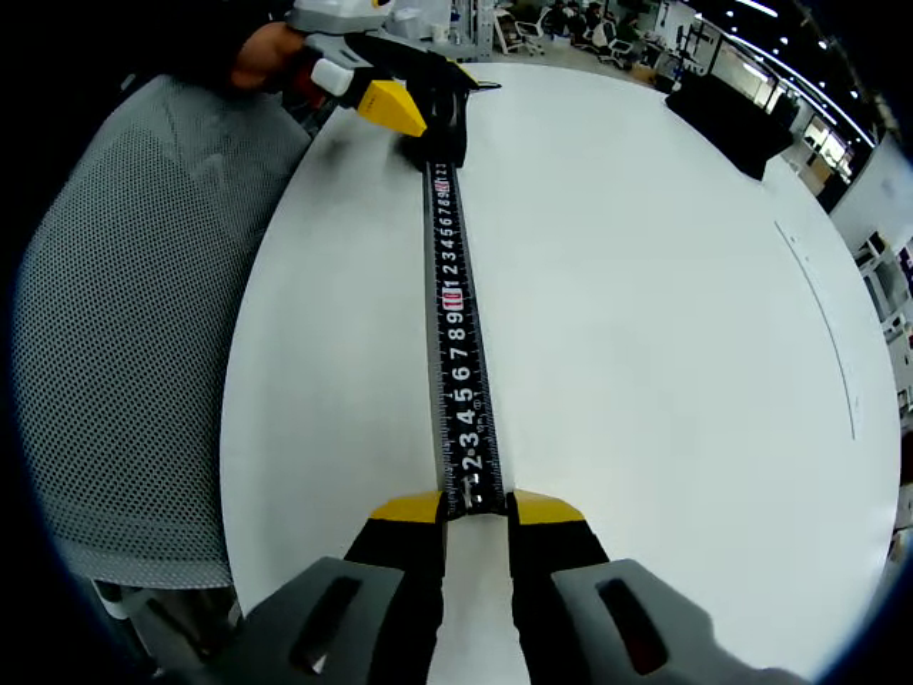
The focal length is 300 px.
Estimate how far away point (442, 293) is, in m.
0.151
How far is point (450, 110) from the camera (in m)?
0.167
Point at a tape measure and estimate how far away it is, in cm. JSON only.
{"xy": [467, 438], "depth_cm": 12.0}
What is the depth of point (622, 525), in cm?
11.8
